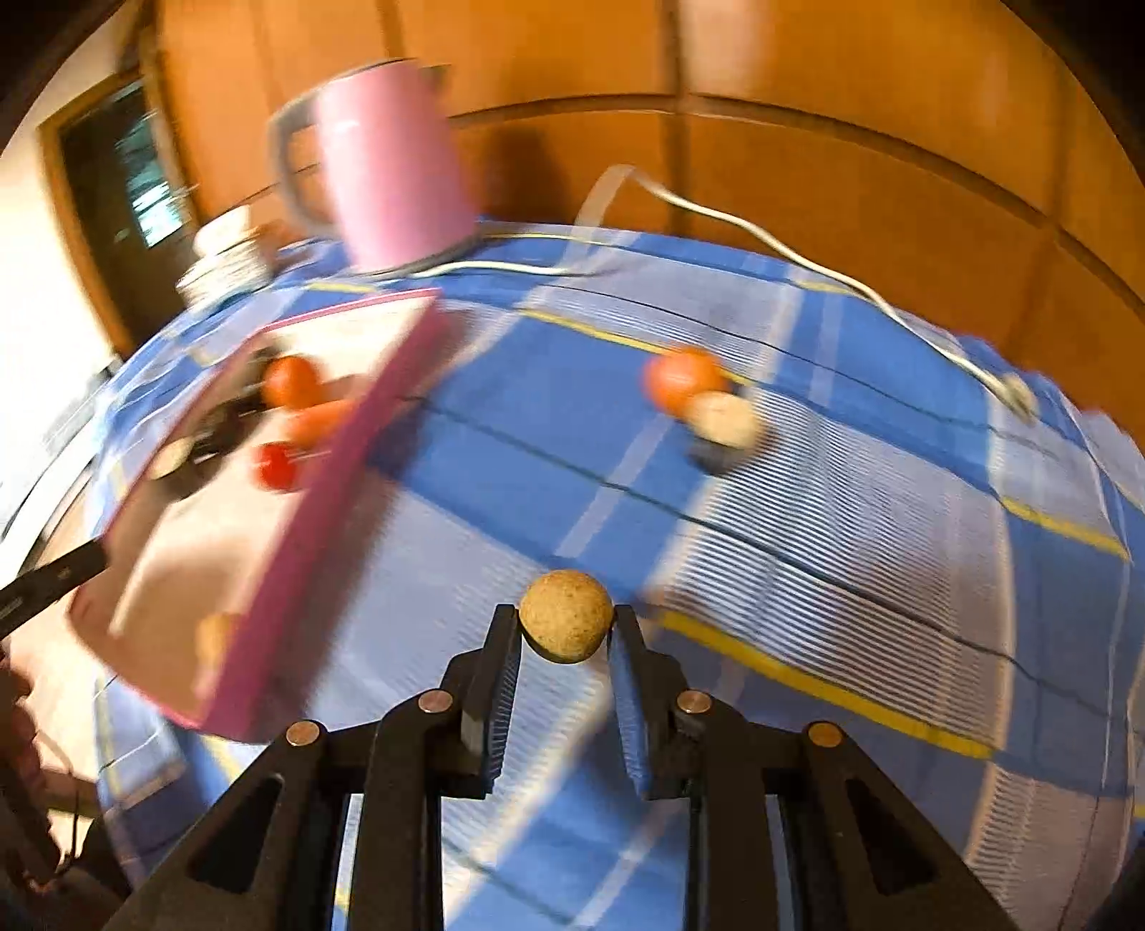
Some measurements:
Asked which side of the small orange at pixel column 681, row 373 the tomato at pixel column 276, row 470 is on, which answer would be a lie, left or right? right
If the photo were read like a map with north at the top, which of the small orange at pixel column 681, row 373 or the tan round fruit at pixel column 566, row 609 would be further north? the small orange
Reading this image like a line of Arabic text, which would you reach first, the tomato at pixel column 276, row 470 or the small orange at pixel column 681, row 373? the small orange
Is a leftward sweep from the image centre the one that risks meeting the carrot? yes
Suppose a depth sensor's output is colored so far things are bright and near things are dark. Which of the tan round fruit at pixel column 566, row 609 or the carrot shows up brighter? the carrot
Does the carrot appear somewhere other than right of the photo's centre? yes
